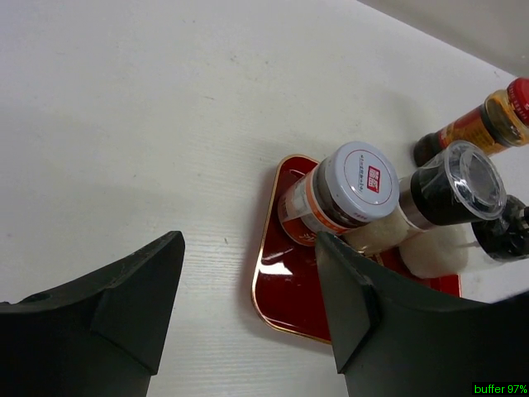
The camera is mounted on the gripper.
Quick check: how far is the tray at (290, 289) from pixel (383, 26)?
47.1 cm
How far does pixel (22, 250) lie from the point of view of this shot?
21.7 cm
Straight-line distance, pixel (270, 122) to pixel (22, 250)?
24.9 cm
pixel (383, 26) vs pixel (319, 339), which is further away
Pixel (383, 26)
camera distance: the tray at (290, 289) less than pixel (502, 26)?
Yes
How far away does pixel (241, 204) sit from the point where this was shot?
29.9 cm
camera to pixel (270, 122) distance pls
34.9 cm
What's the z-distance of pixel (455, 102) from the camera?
53.1 cm
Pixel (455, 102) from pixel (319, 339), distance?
47.5 cm
